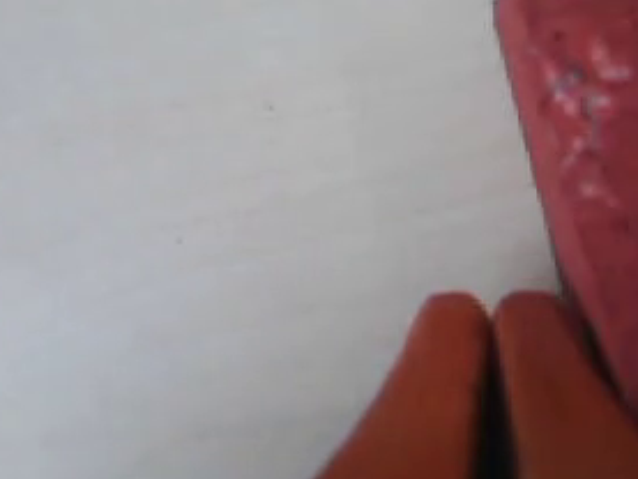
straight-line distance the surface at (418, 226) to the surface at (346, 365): 1.9 cm
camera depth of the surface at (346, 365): 14.3 cm
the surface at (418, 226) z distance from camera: 14.2 cm
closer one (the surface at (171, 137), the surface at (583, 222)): the surface at (583, 222)
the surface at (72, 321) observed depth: 14.8 cm
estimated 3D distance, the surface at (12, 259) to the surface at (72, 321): 1.1 cm
